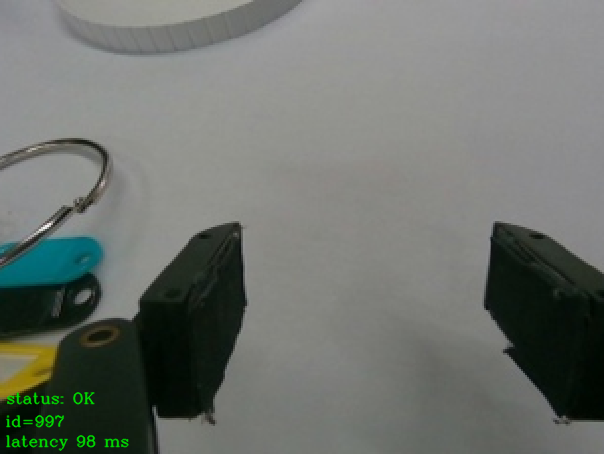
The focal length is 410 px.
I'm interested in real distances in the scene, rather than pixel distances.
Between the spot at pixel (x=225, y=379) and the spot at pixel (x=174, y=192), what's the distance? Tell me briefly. ~8.2 centimetres
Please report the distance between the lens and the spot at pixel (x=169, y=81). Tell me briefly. Roughly 21.6 centimetres.
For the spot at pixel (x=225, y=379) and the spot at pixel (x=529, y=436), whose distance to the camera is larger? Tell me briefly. The spot at pixel (x=225, y=379) is further away.
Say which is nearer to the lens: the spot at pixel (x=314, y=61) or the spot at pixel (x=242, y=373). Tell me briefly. The spot at pixel (x=242, y=373) sits closer.
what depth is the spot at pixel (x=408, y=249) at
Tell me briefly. 14.7 centimetres.
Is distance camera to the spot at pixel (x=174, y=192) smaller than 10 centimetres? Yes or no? no
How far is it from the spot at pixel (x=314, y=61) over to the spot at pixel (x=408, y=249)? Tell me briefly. It's about 11.7 centimetres.
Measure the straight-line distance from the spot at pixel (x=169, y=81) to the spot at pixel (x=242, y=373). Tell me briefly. I'd say 15.6 centimetres.
